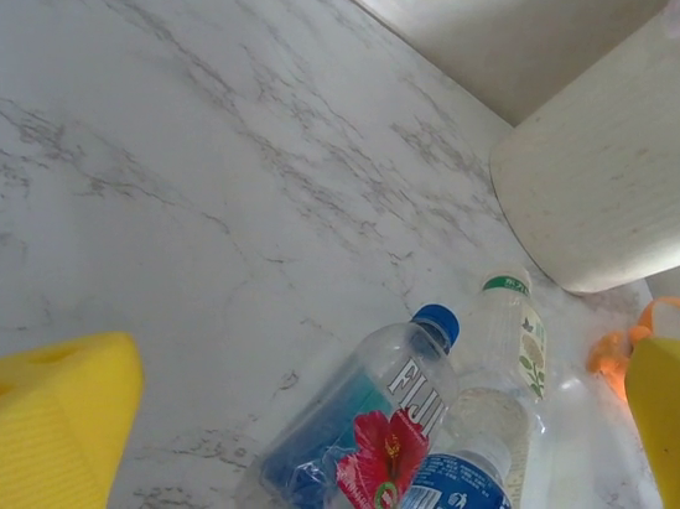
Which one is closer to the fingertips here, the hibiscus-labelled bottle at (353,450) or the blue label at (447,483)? The hibiscus-labelled bottle.
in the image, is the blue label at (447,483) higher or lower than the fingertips Lower.
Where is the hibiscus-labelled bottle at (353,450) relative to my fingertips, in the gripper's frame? 0.5 inches to the left, 4.6 inches down, 2.3 inches forward.
